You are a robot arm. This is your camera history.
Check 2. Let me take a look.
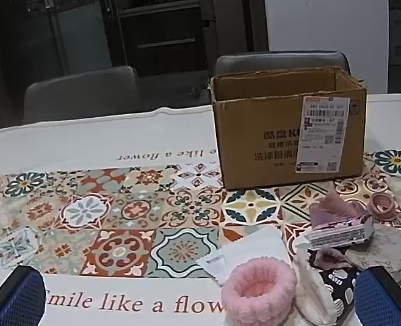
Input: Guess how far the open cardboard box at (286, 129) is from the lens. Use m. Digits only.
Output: 0.54
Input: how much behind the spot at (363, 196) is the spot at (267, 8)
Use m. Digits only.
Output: 1.02
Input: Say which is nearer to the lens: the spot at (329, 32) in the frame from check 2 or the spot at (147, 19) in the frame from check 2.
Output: spot at (329, 32) in the frame from check 2
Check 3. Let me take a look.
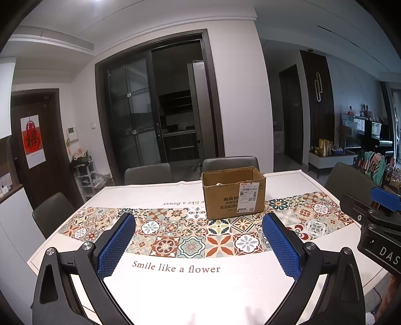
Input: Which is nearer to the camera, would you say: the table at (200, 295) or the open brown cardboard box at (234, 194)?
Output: table
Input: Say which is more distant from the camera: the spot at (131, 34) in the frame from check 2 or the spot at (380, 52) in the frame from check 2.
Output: spot at (131, 34) in the frame from check 2
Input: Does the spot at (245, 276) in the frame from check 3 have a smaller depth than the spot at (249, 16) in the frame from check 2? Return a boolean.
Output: true
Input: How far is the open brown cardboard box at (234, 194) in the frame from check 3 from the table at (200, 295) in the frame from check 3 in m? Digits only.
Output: 0.36
